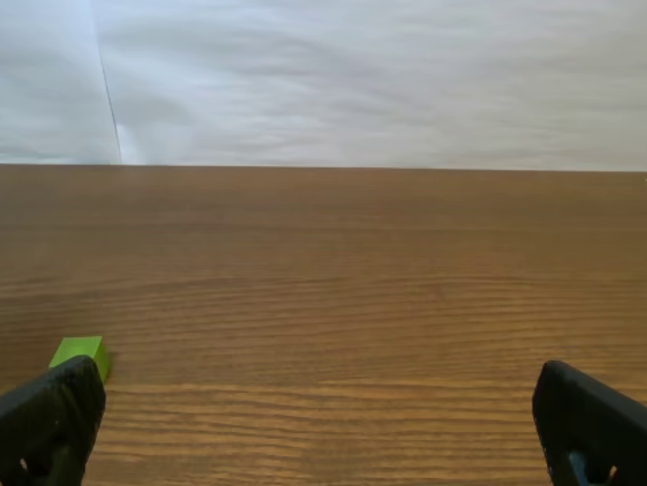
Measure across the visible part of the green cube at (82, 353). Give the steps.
Real size ≈ 3.5 cm
Edge pixels: (59, 347), (109, 361)
Size in the image = √((109 - 59)² + (361 - 347)²) = 52 px
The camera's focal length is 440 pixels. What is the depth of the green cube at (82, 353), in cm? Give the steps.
Depth = focal length × real size / size in the image = 440 × 3.5 / 52 = 29.6 cm
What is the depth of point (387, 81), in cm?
58.8
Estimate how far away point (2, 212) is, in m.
0.503
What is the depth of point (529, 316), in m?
0.385
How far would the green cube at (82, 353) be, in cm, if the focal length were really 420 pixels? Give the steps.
Depth = focal length × real size / size in the image = 420 × 3.5 / 52 = 28.3 cm
